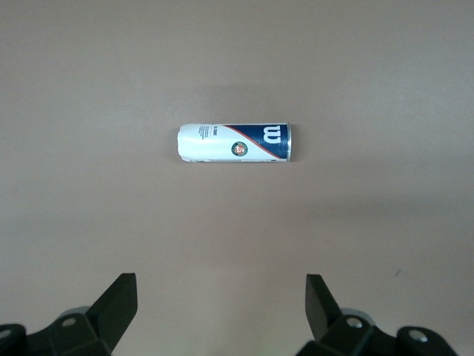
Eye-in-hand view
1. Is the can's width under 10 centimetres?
yes
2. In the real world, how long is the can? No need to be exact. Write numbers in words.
twenty-one centimetres
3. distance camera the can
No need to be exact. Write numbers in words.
fifty-three centimetres
